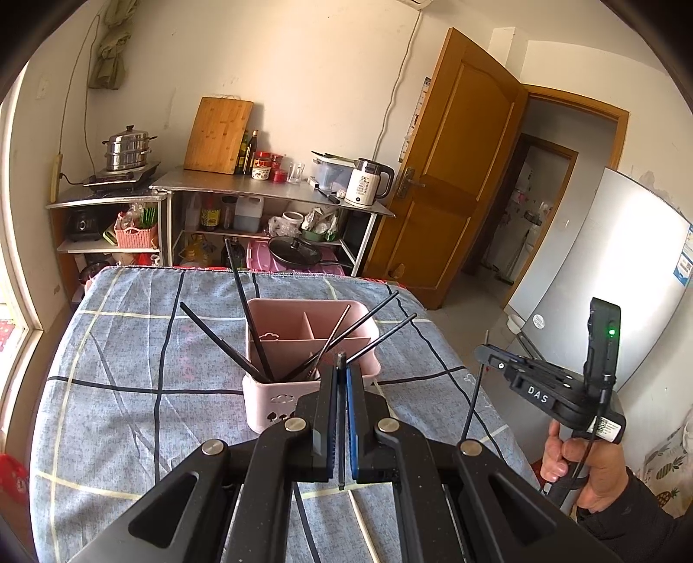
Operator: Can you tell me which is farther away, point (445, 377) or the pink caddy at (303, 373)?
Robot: Point (445, 377).
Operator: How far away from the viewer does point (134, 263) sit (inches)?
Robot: 46.5 inches.
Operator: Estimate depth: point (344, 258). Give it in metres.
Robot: 1.623 metres.
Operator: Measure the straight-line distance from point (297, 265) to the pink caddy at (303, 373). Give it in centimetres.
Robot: 110.3 centimetres.
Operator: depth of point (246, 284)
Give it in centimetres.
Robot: 53.1 centimetres.
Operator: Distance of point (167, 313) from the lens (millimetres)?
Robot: 397 millimetres.
